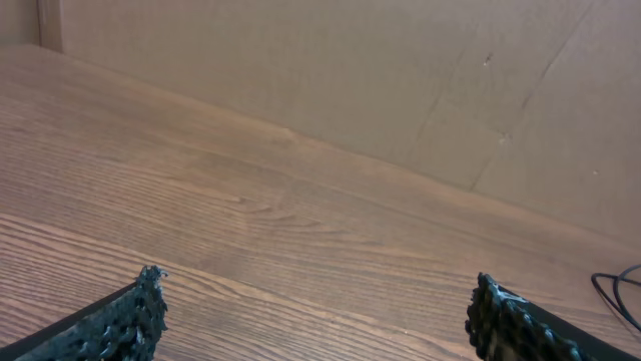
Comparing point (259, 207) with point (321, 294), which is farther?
point (259, 207)

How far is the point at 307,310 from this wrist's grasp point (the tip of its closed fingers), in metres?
0.21

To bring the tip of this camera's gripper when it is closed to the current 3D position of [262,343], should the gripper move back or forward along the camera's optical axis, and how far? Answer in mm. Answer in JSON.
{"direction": "forward", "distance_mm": 158}

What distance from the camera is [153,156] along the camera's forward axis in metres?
0.41

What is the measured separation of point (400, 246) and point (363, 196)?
10.5 centimetres

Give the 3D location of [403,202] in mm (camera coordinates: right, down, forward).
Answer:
(130, 33, 519)

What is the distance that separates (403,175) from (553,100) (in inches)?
11.30

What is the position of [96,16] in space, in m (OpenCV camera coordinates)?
(-0.388, -0.284, 0.556)

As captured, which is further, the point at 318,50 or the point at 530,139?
the point at 530,139

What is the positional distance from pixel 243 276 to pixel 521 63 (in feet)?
1.80

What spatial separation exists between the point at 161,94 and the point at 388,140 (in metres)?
0.42

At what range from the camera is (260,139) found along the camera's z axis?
544 mm

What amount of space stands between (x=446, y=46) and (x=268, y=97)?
0.32 meters

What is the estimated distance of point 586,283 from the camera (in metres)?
0.48

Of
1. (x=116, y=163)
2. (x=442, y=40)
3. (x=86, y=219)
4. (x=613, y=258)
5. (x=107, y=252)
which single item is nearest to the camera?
(x=107, y=252)

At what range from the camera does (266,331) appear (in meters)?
0.26

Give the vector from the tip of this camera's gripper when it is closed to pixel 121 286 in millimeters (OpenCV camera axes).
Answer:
(-158, 50, 161)

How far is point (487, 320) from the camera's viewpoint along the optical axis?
88mm

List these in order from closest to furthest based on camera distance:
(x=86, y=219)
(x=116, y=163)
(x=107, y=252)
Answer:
(x=107, y=252), (x=86, y=219), (x=116, y=163)

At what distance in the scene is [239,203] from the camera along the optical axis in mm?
389

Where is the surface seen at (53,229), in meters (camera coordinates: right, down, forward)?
(-0.233, 0.042, 0.280)

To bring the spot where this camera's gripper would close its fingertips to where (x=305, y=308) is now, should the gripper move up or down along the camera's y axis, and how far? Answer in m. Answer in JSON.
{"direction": "down", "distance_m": 0.081}

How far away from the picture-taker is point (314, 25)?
53.4 centimetres

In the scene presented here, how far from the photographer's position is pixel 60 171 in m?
0.34

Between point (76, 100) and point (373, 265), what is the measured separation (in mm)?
474

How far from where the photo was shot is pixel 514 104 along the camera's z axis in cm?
56.8

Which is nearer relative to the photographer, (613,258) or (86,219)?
(86,219)
